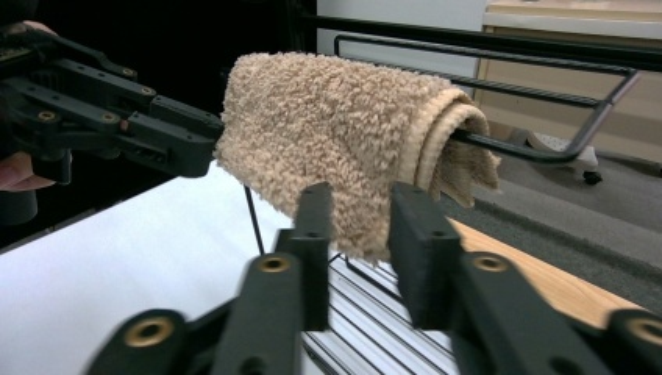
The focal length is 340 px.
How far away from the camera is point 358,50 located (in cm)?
160.4

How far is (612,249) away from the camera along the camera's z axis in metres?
1.179

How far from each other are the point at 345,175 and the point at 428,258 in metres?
0.079

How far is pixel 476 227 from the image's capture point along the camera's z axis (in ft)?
4.336

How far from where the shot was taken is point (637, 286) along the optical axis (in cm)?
105.3

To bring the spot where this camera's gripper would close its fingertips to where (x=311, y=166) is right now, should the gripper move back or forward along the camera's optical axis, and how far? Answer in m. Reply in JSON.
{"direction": "forward", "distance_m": 0.041}

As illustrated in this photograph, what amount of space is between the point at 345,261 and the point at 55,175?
0.308 metres

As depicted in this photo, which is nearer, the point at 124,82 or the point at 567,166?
the point at 124,82

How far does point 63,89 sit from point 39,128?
49 mm

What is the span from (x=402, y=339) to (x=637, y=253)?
1.283 metres

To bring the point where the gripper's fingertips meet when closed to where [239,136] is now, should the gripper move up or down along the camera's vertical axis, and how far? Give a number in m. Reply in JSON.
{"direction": "up", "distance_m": 0.034}

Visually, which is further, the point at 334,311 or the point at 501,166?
the point at 501,166

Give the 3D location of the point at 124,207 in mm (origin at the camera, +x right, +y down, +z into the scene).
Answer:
(-331, 32, 542)

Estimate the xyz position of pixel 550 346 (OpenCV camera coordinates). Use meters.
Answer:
(0.031, 0.022, 0.047)

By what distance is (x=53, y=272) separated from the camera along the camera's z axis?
0.434 metres

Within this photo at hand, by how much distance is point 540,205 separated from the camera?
1.392 metres

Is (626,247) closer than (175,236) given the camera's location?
No

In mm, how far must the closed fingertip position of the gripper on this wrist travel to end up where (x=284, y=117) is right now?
73

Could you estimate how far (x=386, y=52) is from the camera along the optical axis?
150.5 centimetres

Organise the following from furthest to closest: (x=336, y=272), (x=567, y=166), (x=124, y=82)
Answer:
(x=567, y=166) > (x=336, y=272) > (x=124, y=82)

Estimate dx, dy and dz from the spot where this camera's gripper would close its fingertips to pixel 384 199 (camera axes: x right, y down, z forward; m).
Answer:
(0.013, -0.002, 0.025)

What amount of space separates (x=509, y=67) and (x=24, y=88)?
54.23 inches

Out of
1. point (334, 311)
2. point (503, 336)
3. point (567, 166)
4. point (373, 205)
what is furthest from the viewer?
point (567, 166)

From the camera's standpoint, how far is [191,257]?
44.4 cm

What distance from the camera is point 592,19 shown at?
952 mm

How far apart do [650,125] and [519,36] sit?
540 millimetres

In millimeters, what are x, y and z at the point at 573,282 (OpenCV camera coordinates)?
(285, 111, 394)
